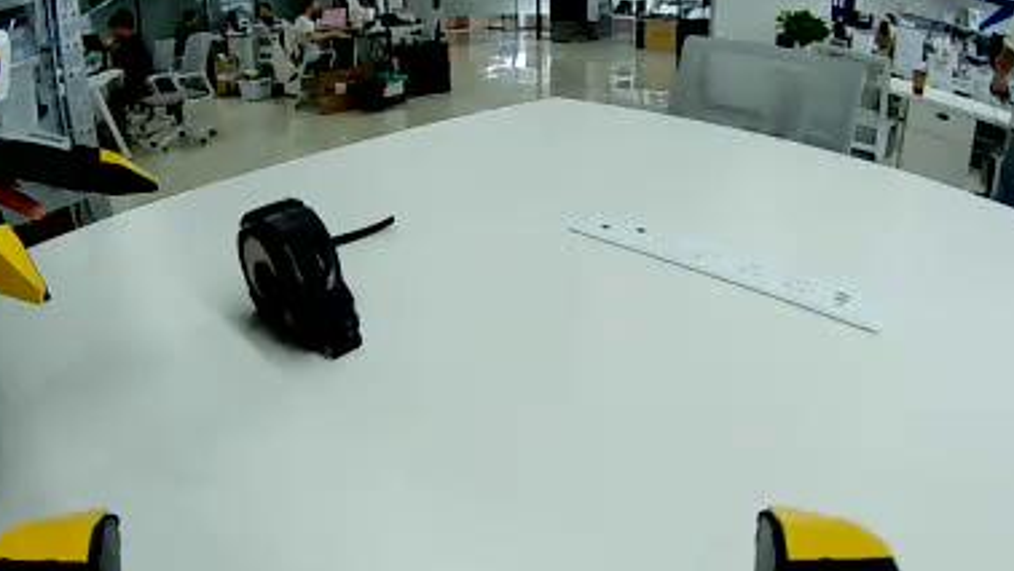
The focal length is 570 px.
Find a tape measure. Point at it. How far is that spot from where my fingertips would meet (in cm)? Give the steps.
Where the fingertips would meet: pixel (458, 511), depth ~ 12.5 cm
Tape measure: pixel (299, 277), depth ~ 34.5 cm
Forward = object depth - fingertip depth = 34.5 - 12.5 = 22.0 cm
Right of the fingertips ~ -9.3 cm
Down from the fingertips ~ -4.6 cm
Distance = sqrt(forward**2 + right**2 + down**2) = sqrt(22.0**2 + (-9.3)**2 + (-4.6)**2) = 24.3 cm
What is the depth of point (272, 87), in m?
5.350
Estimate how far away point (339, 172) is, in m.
0.714
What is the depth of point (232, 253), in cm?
50.4
